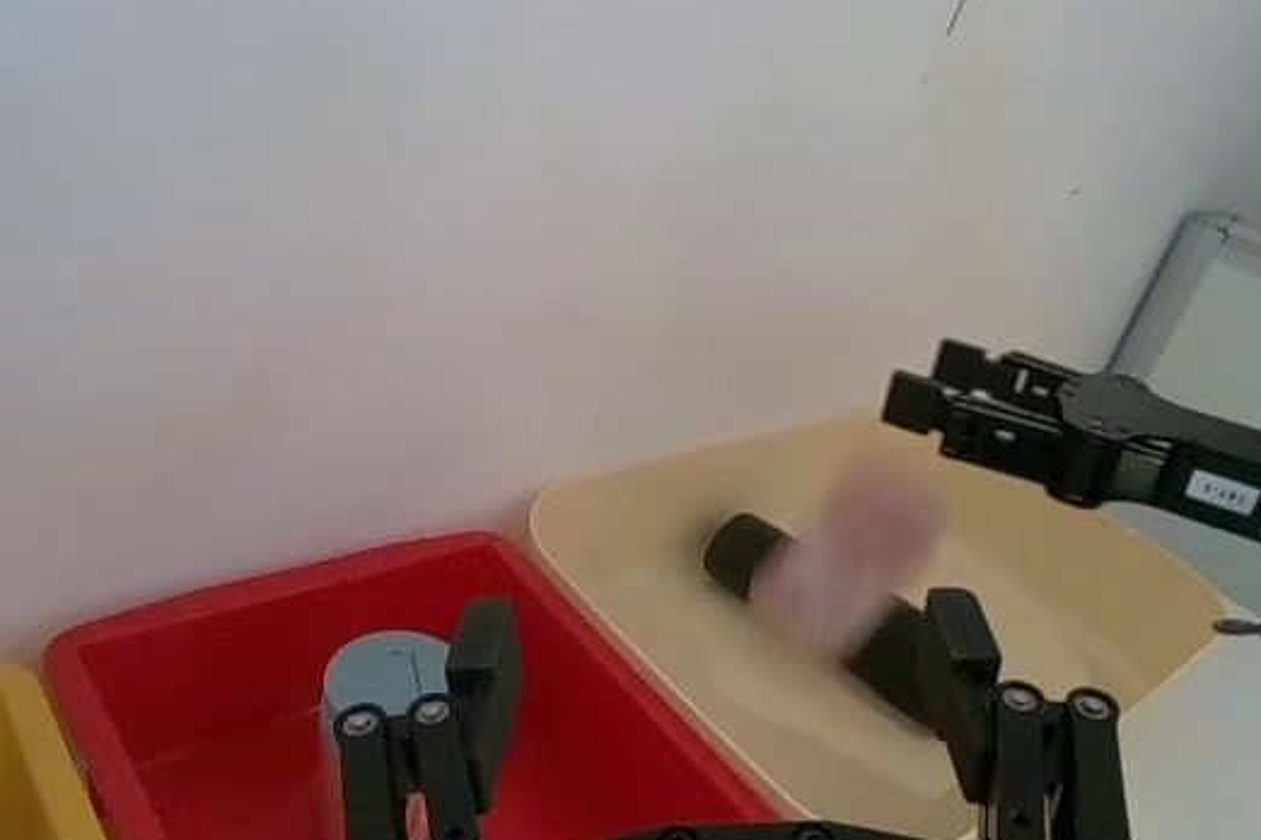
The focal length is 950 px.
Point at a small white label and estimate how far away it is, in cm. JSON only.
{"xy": [1223, 491], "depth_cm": 31.5}
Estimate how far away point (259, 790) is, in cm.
37.2
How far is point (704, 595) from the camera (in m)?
0.576
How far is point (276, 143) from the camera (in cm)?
29.7
